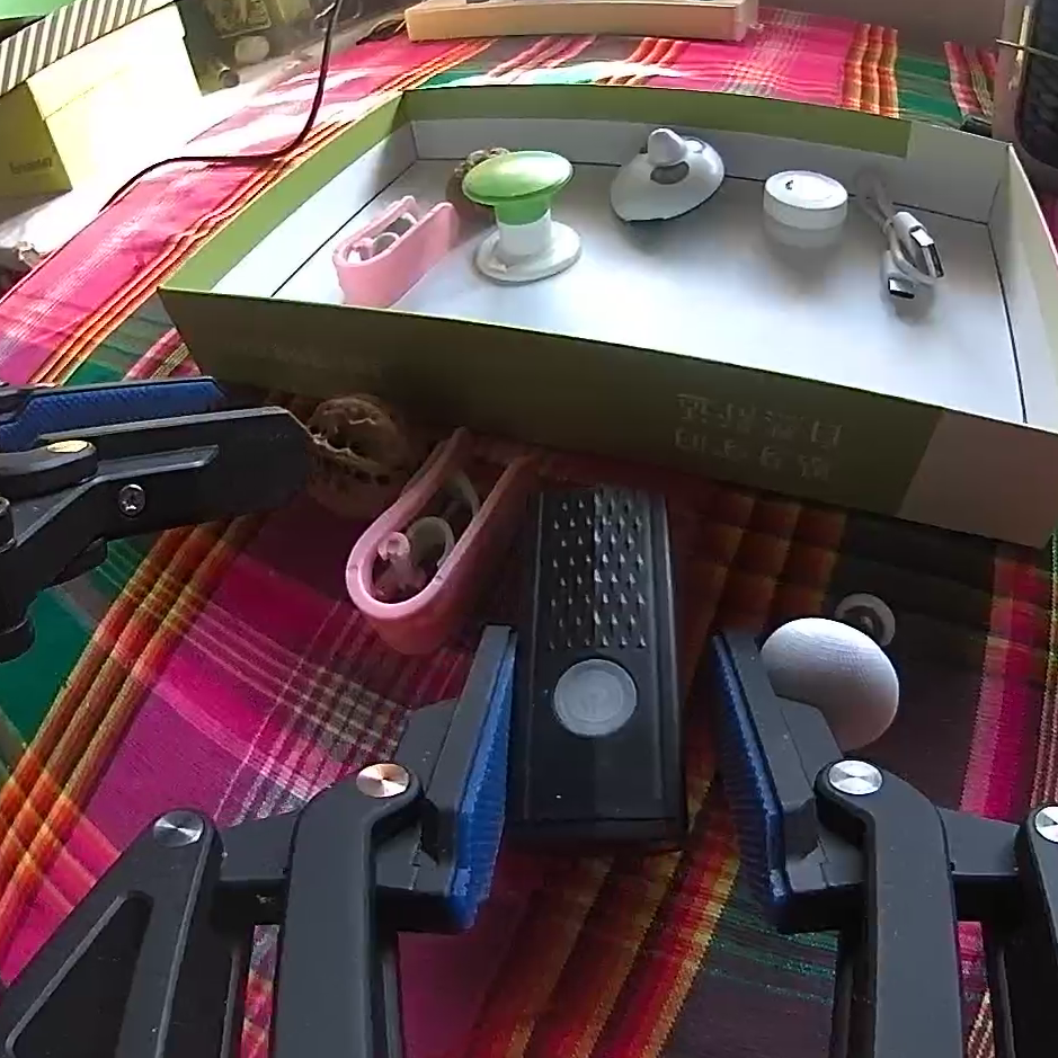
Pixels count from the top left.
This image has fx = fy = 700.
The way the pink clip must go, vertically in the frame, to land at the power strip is up.
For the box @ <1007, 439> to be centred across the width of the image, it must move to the left.
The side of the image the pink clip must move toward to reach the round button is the right.
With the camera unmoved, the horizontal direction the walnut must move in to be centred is right.
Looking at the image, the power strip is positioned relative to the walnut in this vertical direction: up.
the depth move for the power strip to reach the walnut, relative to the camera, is closer
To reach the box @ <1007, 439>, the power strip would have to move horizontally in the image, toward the right.
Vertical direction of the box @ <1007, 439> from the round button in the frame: up
